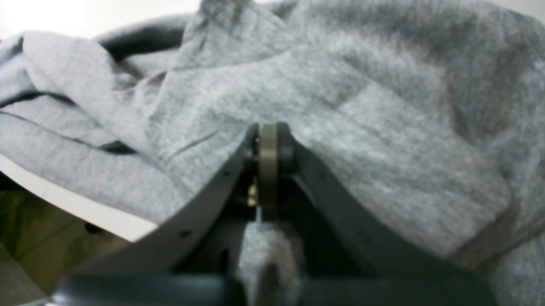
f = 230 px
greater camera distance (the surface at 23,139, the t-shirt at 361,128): surface at 23,139
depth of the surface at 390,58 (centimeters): 14
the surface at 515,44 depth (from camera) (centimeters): 12
